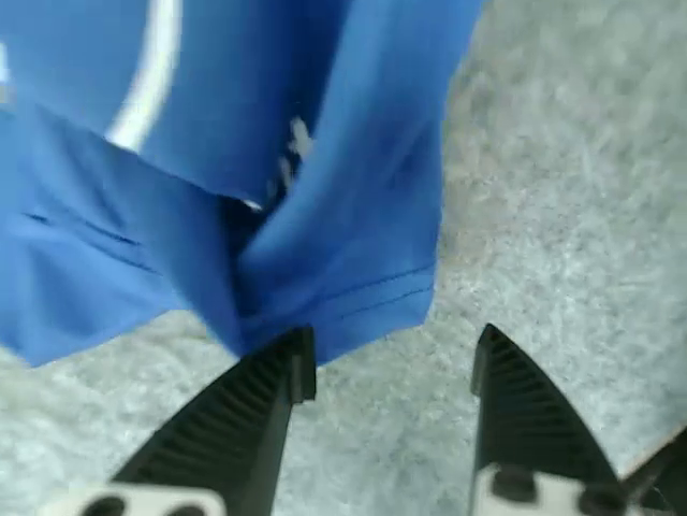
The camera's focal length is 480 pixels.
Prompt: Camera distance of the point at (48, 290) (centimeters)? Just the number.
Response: 15.3

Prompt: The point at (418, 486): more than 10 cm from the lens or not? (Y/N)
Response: Y

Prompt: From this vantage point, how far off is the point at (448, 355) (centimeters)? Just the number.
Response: 17.5

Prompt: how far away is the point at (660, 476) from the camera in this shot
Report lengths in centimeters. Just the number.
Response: 19.3

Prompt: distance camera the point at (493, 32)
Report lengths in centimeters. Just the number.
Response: 14.0

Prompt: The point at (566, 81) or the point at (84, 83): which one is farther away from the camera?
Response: point at (566, 81)

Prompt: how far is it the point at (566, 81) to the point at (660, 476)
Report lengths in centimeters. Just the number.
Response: 16.0

